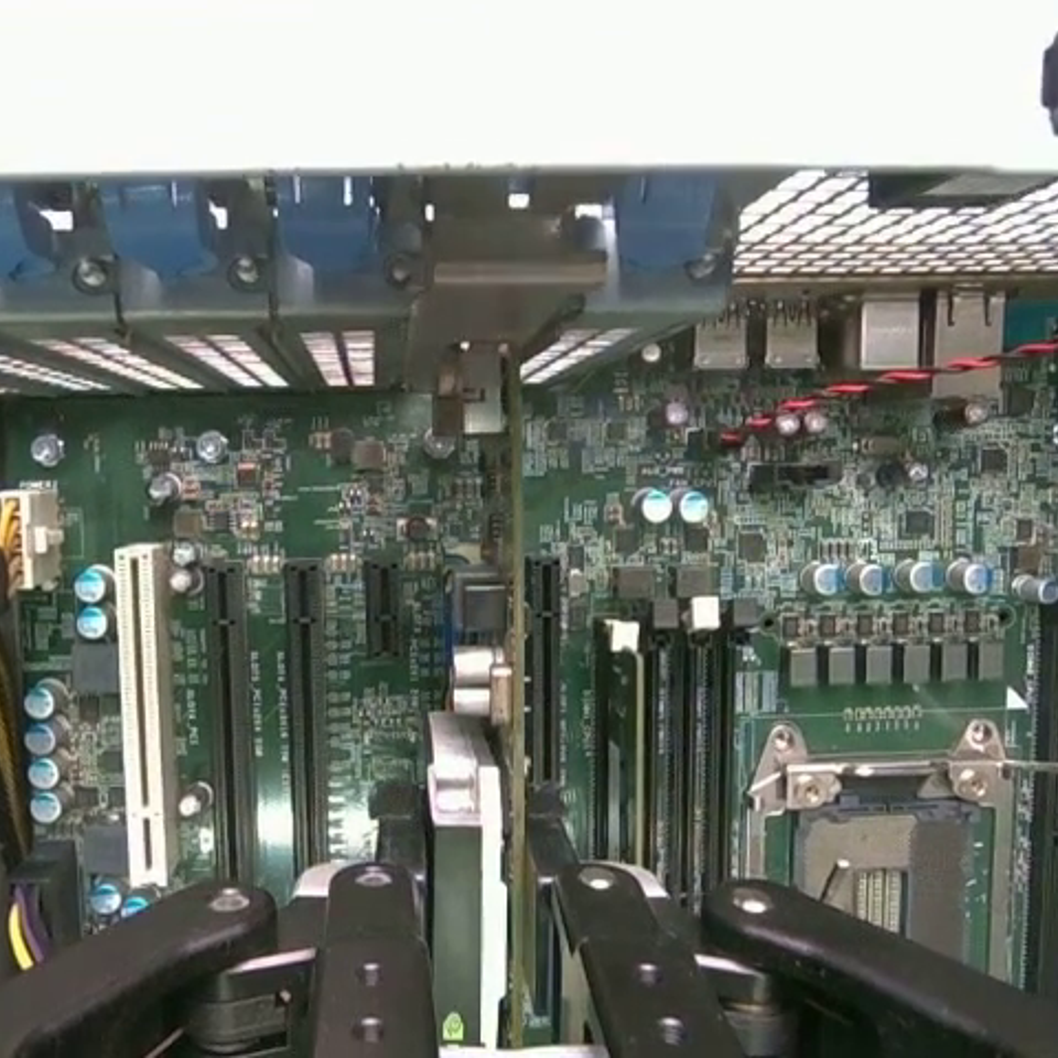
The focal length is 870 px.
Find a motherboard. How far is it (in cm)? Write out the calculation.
Position in the image: (787, 596)
Opposite edges: (28, 680), (1048, 659)
Apparent span = √((1048 − 28)² + (680 − 659)²) = 1020 px
Physical span ≈ 27.8 cm
Distance = focal length × physical span ÷ apparent span = 870 × 27.8 ÷ 1020 = 23.7 cm
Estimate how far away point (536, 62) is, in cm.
7.4
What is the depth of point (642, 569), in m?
0.227
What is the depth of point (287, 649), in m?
0.228
